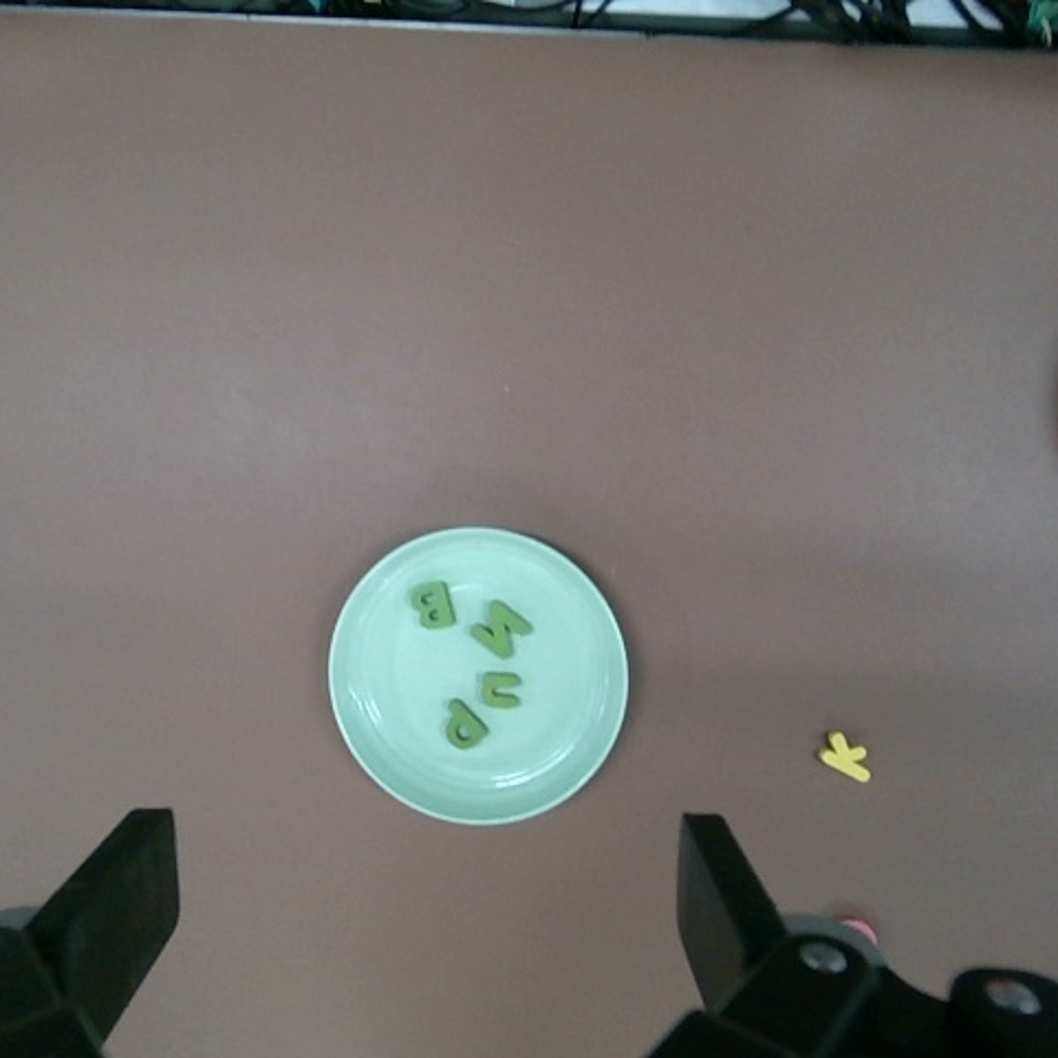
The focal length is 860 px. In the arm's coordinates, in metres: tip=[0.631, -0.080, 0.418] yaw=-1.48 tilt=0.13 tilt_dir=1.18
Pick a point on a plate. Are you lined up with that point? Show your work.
Plate: pixel (477, 666)
Going straight down, the gripper lands at: (536, 610)
Offset right in the image ≈ -0.042 m
Offset up in the image ≈ -0.038 m
Image right, in the arm's axes = (cos(yaw), sin(yaw)) = (cos(-1.48), sin(-1.48)) = (0.091, -0.996)
Image up, in the arm's axes = (-sin(yaw), cos(yaw)) = (0.996, 0.091)
Move = offset right × image right + offset up × image up = -0.042 × (0.091, -0.996) + (-0.038) × (0.996, 0.091) = (-0.042, 0.038) m
Target = tip + move = (0.631, -0.080) + (-0.042, 0.038) = (0.589, -0.042) m
Length of the move = √((-0.042)² + 0.038²) = 0.057 m
Lined up (within 0.02 m)? 0.057 ≥ 0.02, so no
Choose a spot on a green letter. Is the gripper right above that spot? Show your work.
Green letter: pixel (505, 618)
Going straight down, the gripper lands at: (536, 610)
Offset right in the image ≈ -0.021 m
Offset up in the image ≈ -0.005 m
Image right, in the arm's axes = (cos(yaw), sin(yaw)) = (cos(-1.48), sin(-1.48)) = (0.091, -0.996)
Image up, in the arm's axes = (-sin(yaw), cos(yaw)) = (0.996, 0.091)
Move = offset right × image right + offset up × image up = -0.021 × (0.091, -0.996) + (-0.005) × (0.996, 0.091) = (-0.007, 0.020) m
Target = tip + move = (0.631, -0.080) + (-0.007, 0.020) = (0.624, -0.060) m
Length of the move = √((-0.007)² + 0.020²) = 0.021 m
Lined up (within 0.02 m)? 0.021 ≥ 0.02, so no
